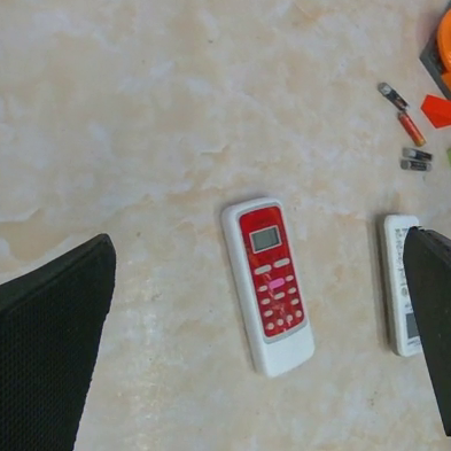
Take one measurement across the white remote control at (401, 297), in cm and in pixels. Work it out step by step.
Physical size ≈ 12.9 cm
Edge pixels: (400, 215), (402, 354)
Size in pixels = √((402 − 400)² + (354 − 215)²) = 139 px
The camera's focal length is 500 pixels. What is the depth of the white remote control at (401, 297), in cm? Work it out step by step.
Depth = focal length × physical size ÷ size in pixels = 500 × 12.9 ÷ 139 = 46.4 cm
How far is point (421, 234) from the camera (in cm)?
14.4
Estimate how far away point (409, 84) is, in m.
0.557
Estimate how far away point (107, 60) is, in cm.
34.2
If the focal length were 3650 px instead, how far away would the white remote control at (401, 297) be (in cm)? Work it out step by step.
Depth = focal length × physical size ÷ size in pixels = 3650 × 12.9 ÷ 139 = 338.7 cm
